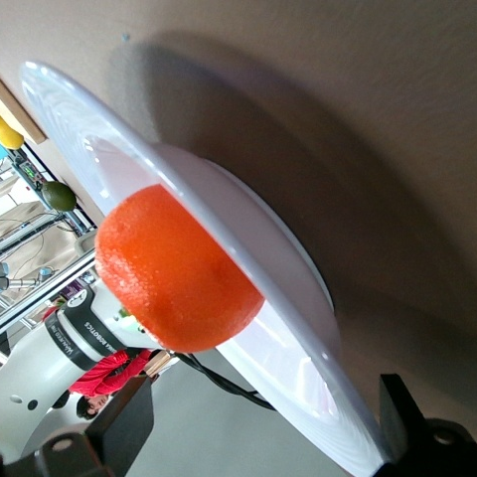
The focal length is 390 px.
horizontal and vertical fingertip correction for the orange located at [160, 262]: left: 1 inch / up: 2 inches
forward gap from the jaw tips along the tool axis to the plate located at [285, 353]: 2 inches
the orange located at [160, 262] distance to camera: 5 inches
